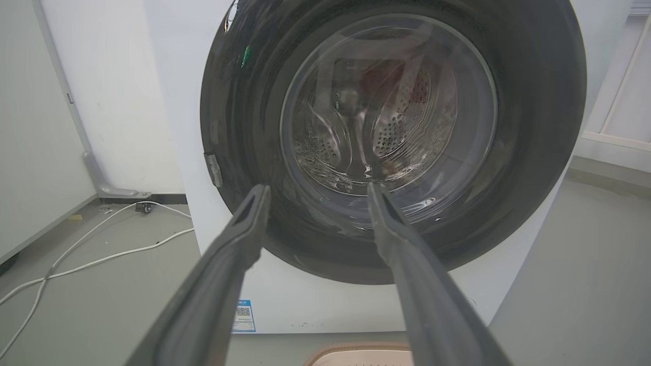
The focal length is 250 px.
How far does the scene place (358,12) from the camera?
0.277 meters

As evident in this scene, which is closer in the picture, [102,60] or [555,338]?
[555,338]

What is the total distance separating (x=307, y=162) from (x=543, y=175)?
1.107 feet

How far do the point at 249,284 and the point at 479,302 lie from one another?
1.567 ft

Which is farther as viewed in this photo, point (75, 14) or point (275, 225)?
point (75, 14)

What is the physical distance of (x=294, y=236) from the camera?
38.6 cm

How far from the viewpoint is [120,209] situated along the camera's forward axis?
3.367 feet

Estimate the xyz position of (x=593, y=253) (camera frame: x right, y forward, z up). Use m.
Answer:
(0.903, 0.791, -0.266)

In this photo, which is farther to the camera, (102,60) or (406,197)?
(102,60)

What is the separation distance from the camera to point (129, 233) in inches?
35.21

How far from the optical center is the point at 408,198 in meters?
0.439

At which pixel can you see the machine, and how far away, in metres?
(318,190), 0.415 metres

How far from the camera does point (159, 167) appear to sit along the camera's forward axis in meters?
1.001

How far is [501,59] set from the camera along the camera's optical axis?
29.1 centimetres

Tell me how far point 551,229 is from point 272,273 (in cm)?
105.6

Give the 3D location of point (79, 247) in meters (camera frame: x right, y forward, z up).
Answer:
(-0.842, 0.821, -0.249)

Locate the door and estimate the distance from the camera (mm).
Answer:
(534, 127), 318 mm

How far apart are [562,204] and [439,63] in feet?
3.836

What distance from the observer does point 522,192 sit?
35.5 centimetres
